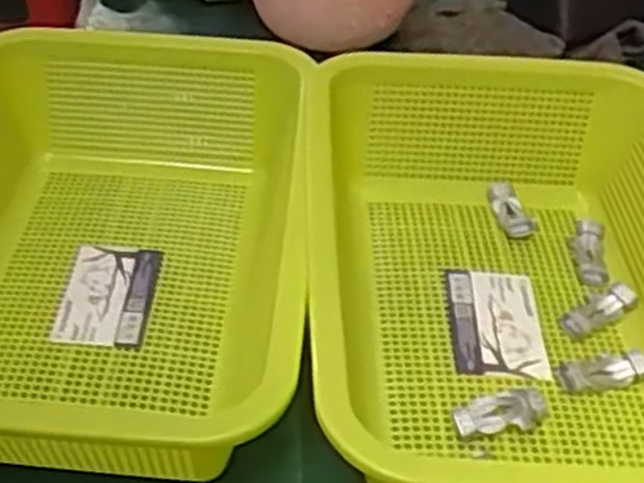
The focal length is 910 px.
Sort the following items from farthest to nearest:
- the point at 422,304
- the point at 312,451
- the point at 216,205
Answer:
the point at 216,205 > the point at 422,304 > the point at 312,451

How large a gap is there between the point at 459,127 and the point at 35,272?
0.24 m

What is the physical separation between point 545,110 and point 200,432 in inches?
11.33

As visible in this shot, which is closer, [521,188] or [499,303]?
[499,303]

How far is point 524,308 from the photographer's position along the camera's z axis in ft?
1.49

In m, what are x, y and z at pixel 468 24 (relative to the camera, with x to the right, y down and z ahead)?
(0.094, -0.141, 0.595)

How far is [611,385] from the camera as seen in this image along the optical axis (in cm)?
42.5

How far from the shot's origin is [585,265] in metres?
0.48

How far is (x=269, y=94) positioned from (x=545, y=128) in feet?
0.50

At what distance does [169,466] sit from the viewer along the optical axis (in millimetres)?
365

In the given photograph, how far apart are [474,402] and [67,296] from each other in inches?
7.88

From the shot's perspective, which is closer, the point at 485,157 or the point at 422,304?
the point at 422,304

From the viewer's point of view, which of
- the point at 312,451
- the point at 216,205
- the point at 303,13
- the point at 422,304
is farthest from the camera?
the point at 303,13

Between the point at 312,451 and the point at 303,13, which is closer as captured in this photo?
the point at 312,451

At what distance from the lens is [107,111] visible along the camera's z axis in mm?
506

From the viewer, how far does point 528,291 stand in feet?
1.52

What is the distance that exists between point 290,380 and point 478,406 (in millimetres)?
102

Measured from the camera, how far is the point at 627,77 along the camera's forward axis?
495 millimetres

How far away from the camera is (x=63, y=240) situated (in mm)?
476

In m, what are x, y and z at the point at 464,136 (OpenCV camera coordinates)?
(0.079, -0.058, 0.509)

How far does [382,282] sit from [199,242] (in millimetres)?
101

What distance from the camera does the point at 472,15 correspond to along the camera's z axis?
593 mm

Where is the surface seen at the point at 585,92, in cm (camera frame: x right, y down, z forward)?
(14.1, -8.0, 49.7)
